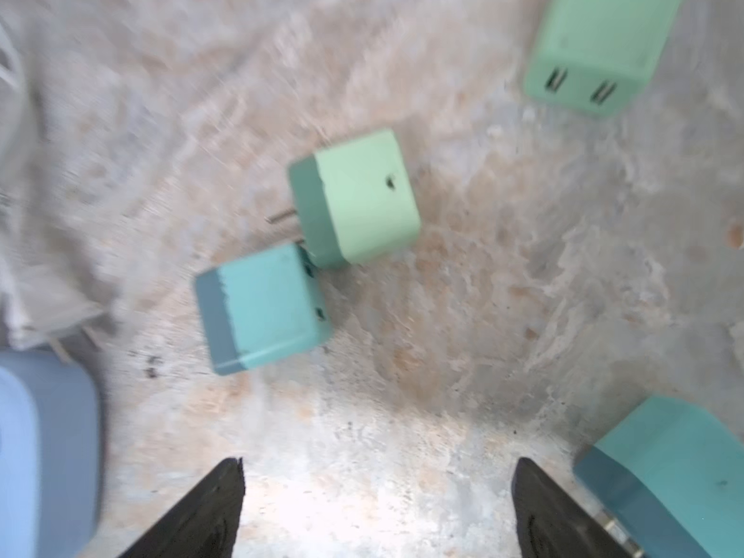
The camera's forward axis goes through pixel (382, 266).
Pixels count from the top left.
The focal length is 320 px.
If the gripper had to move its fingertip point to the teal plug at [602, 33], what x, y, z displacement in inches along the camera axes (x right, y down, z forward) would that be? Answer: (3.3, -5.4, 0.8)
